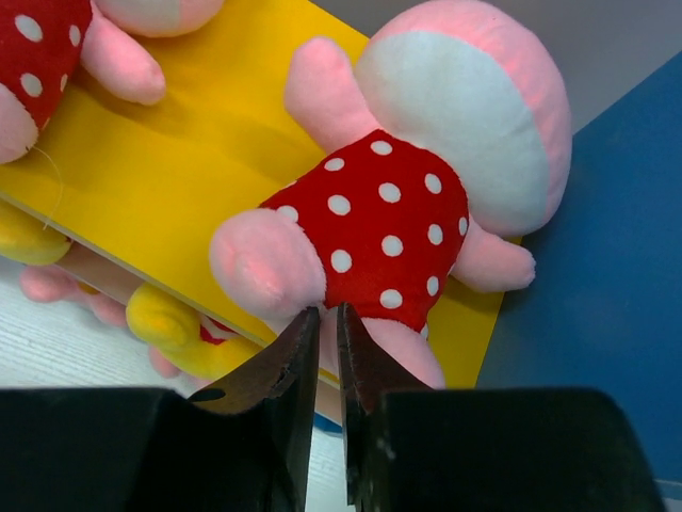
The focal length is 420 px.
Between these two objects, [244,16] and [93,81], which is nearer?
[93,81]

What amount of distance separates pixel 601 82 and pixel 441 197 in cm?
17.6

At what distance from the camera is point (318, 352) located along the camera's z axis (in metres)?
0.14

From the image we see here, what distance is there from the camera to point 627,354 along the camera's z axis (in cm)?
13.5

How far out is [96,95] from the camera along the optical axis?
0.20 m

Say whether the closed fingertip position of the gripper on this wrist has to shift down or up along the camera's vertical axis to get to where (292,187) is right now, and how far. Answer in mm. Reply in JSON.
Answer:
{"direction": "up", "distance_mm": 48}

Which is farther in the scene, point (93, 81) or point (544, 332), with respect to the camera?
point (93, 81)

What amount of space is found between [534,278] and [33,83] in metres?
0.23

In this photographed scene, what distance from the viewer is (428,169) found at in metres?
0.17

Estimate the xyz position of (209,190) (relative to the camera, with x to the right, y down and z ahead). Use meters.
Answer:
(-0.065, -0.033, 0.205)

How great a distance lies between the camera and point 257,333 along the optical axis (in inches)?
7.46

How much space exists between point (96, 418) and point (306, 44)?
17.3cm

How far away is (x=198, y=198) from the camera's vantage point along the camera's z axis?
0.20 metres

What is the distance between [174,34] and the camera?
20.1 cm

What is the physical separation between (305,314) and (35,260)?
22.4 centimetres

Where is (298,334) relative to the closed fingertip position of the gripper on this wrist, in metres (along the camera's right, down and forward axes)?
(-0.007, 0.001, -0.037)

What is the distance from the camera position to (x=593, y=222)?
191 millimetres

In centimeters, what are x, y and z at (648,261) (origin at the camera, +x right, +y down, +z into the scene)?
(10.8, 0.1, 14.7)

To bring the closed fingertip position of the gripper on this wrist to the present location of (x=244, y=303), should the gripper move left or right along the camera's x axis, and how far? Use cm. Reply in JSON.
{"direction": "left", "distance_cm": 2.9}

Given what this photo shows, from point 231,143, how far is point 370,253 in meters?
0.11

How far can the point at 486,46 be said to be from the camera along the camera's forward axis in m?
0.16

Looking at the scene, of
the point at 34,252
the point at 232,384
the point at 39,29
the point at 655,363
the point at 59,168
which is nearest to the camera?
the point at 232,384

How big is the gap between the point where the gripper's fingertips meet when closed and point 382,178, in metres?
0.06

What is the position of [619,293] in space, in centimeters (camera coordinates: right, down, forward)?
(10.1, 1.3, 15.2)

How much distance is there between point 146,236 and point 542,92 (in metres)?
0.18

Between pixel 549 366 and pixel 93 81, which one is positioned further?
pixel 93 81

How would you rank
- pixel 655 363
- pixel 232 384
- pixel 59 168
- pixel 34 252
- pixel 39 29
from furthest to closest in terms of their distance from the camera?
pixel 34 252 > pixel 59 168 > pixel 39 29 > pixel 655 363 > pixel 232 384
